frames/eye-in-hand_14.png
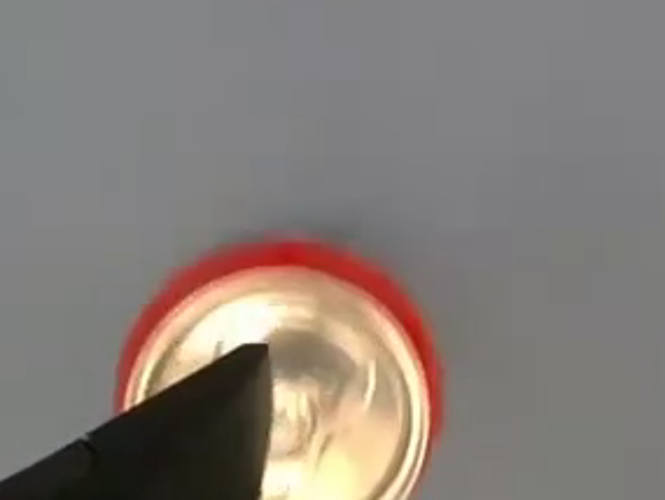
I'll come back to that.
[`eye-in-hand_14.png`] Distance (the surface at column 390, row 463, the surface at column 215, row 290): 5.1 cm
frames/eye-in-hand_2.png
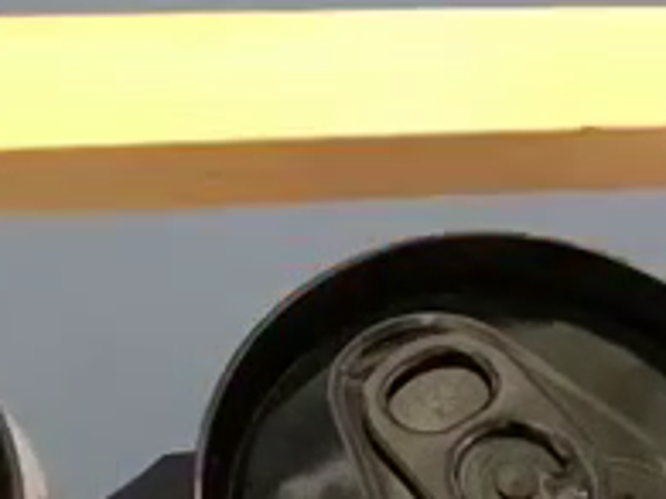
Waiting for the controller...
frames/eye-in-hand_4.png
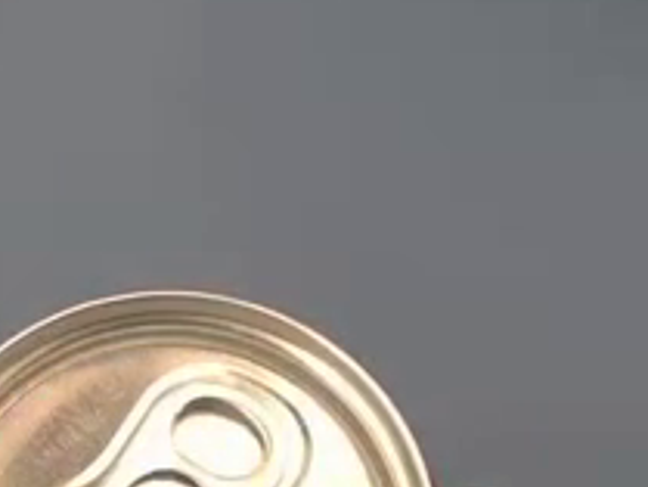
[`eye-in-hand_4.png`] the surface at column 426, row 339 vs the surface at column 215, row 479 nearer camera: the surface at column 215, row 479
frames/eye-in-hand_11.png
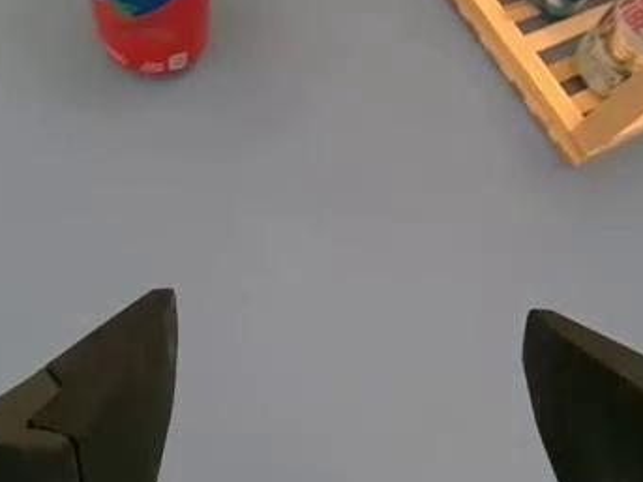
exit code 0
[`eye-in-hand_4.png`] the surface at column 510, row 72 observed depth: 25.3 cm
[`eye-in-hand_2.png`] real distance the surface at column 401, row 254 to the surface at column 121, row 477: 21.7 cm
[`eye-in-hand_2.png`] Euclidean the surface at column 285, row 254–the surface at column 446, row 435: 25.7 cm
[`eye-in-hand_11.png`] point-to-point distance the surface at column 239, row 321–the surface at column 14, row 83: 18.5 cm
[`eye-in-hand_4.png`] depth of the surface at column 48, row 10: 25.1 cm
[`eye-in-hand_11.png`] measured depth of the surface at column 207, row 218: 33.3 cm
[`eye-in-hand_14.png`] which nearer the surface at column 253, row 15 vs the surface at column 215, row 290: the surface at column 215, row 290
